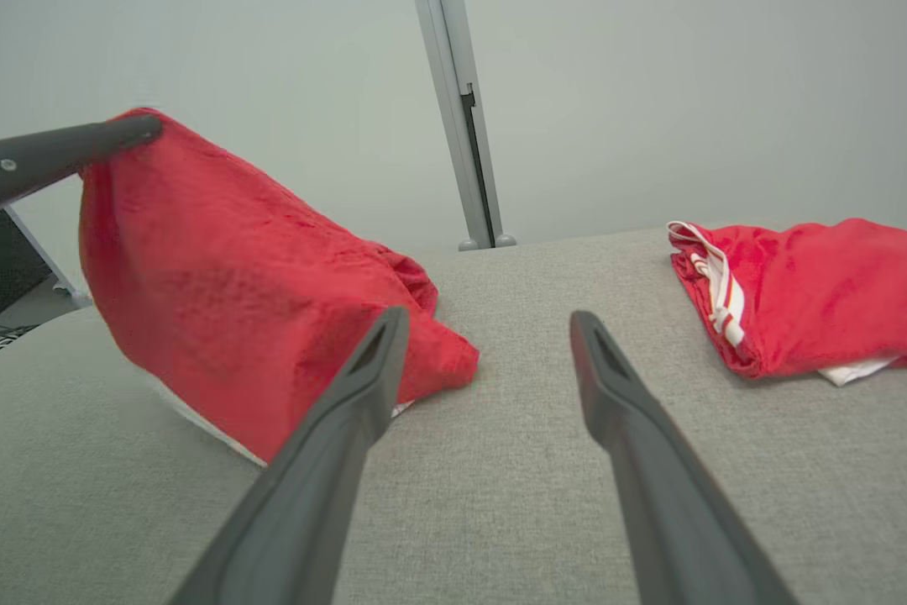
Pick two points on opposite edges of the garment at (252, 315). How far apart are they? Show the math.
Physical size ≈ 13.4 cm
Endpoints: (196, 411), (314, 210)
Size in the image = √((314 − 196)² + (411 − 210)²) = 233 px
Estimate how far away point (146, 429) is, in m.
0.297
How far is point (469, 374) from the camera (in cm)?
27.8
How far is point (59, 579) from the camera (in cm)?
21.5
